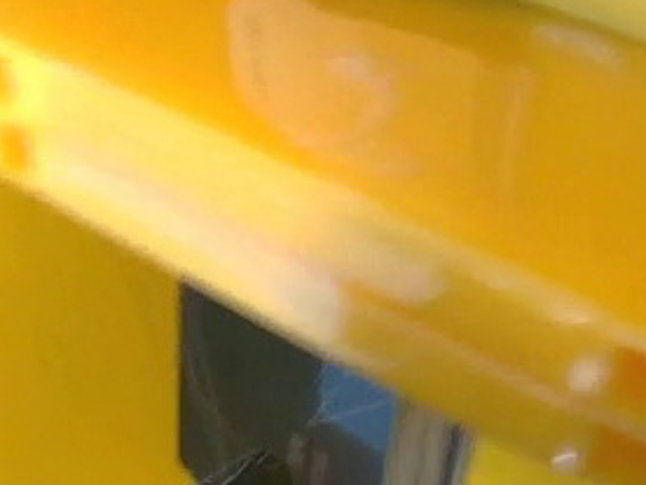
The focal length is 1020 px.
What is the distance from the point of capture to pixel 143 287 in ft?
0.651

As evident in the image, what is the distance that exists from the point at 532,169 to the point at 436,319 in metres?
0.024

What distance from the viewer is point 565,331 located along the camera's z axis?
0.297ft

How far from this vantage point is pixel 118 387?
0.202 meters

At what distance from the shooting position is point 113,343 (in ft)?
0.648

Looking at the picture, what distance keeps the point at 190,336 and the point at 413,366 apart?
0.111m

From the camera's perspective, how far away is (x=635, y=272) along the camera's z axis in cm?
9.5

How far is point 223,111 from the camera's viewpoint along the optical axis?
0.120 metres

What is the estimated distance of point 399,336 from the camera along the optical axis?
0.341ft

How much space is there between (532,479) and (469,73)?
0.309 feet

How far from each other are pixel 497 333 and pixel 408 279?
0.011 meters

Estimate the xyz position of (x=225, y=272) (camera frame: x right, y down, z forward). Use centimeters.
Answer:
(-1.0, 0.4, 11.8)

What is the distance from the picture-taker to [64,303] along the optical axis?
18.5cm

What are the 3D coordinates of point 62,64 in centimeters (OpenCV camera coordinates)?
(-2.9, -2.0, 12.8)

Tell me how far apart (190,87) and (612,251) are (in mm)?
53

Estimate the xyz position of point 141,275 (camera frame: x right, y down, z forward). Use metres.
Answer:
(-0.032, 0.007, 0.197)

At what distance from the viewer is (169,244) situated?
0.403ft

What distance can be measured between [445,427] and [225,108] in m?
0.099
